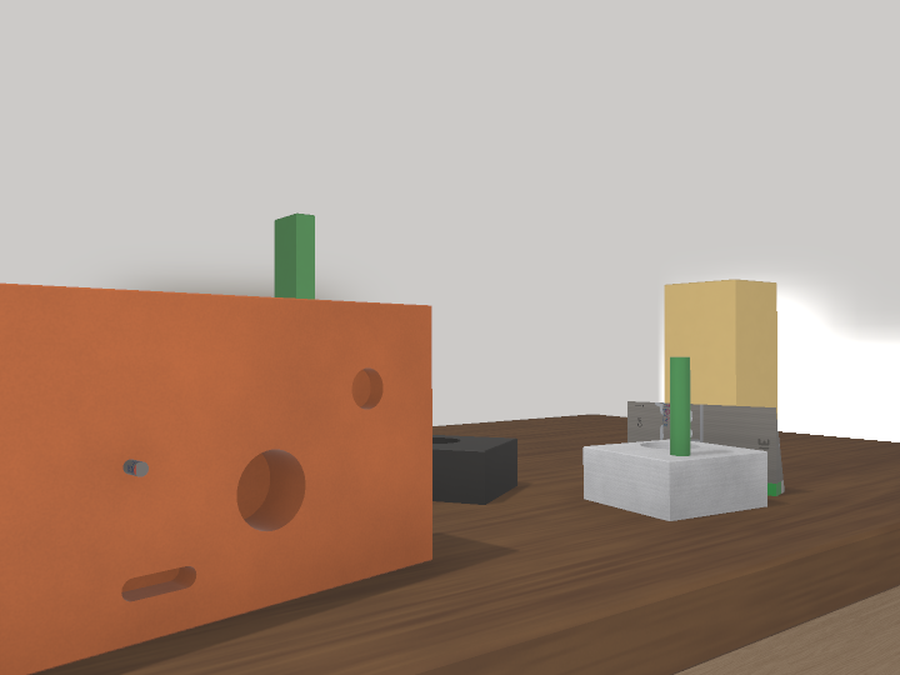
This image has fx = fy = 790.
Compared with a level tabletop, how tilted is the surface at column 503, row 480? 90 degrees.
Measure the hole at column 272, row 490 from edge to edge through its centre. 1 inch.
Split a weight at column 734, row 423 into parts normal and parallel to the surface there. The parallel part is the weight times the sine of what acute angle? 90 degrees.
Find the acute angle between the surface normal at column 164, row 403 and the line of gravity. 90 degrees.
